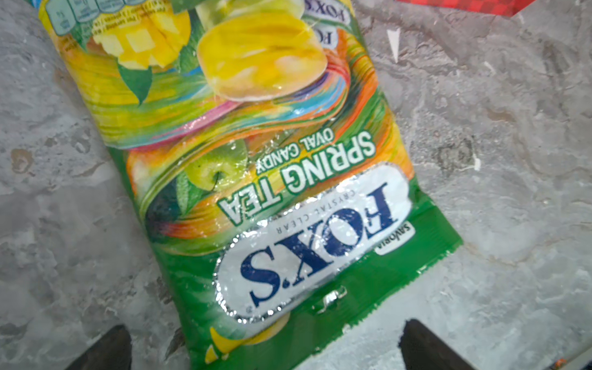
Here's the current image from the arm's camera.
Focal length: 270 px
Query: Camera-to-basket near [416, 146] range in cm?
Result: No basket in view, so I can't say.
Query: Point to the green packet.
Result: [233, 166]
Query: Which sits closer to the camera, the spot at pixel [394, 202] or the spot at pixel [39, 278], in this frame?
Result: the spot at pixel [39, 278]
Query: Find the distance between the spot at pixel [583, 226] and the camera. (Unit: cm)
Result: 24.5 centimetres
